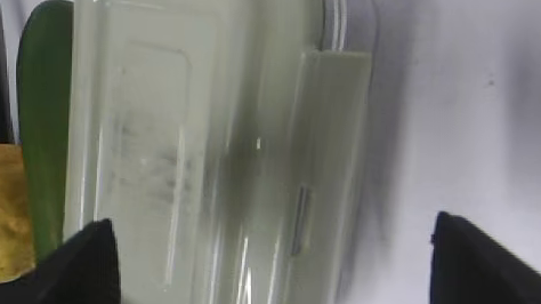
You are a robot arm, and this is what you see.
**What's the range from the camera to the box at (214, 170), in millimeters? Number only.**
141

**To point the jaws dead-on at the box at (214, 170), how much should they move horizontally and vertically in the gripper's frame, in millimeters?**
14 to the left / 7 up

